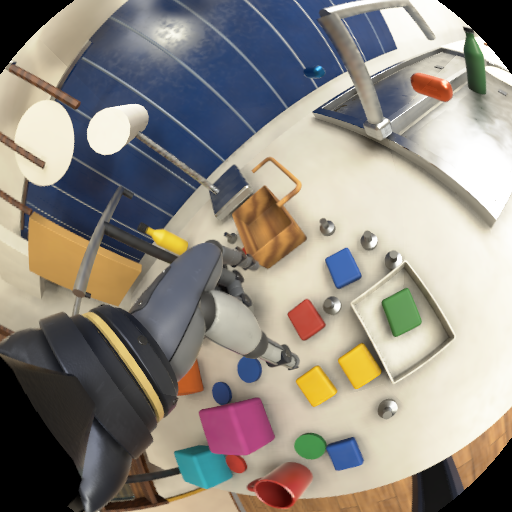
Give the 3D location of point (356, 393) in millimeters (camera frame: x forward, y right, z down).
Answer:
(187, 139, 191)

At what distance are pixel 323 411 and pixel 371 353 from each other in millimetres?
113

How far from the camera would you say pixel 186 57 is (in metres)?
0.358

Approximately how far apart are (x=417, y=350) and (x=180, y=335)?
0.272 metres

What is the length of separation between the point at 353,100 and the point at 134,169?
0.846 metres

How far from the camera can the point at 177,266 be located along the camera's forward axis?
0.339 feet

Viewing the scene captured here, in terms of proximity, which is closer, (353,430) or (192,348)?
(192,348)

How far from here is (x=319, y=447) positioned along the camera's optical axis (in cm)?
16.5

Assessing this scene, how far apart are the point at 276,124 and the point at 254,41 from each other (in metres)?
0.387

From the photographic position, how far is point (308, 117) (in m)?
0.499

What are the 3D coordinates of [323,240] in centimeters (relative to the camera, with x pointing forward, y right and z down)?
(31.8, 11.9, -2.7)

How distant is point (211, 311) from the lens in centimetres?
9.3

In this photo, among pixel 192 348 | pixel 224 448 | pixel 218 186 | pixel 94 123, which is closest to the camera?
pixel 192 348

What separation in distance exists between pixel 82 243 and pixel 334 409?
2.862ft

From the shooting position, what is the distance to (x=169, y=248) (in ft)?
1.859

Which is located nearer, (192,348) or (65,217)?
(192,348)

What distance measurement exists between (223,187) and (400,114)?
0.520 meters

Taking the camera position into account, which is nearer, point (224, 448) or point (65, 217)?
point (224, 448)

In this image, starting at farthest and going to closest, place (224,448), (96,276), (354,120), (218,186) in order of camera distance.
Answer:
(96,276), (218,186), (354,120), (224,448)

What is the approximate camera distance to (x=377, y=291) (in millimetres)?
228

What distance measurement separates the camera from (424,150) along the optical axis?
206mm

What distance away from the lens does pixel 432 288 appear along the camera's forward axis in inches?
6.95

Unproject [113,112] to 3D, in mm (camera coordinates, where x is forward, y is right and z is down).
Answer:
(214, -275, -277)
